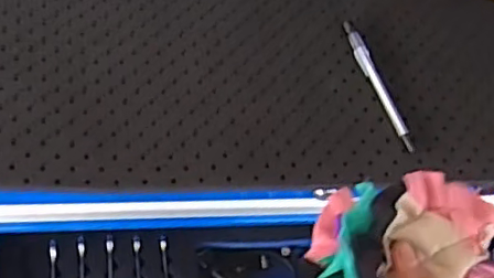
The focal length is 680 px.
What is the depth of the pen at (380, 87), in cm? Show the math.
Edge pixels: (345, 21), (410, 153)
Real size parallel to the image plane ≈ 13.4 cm
Apparent size = √((410 - 345)² + (153 - 21)²) = 147 px
Distance from the camera = focal length · real size / apparent size = 680 · 13.4 / 147 = 62.0 cm
